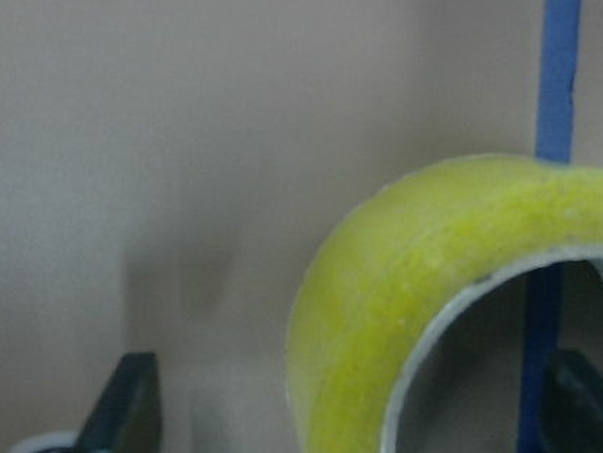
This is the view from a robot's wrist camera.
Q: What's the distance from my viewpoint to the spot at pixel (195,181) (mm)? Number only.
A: 169
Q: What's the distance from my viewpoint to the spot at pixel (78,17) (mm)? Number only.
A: 160
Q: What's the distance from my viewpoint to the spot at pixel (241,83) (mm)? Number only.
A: 166
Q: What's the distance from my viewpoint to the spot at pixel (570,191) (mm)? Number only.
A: 127
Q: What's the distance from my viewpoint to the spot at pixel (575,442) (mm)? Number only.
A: 130
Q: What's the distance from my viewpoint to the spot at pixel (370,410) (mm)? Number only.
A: 129
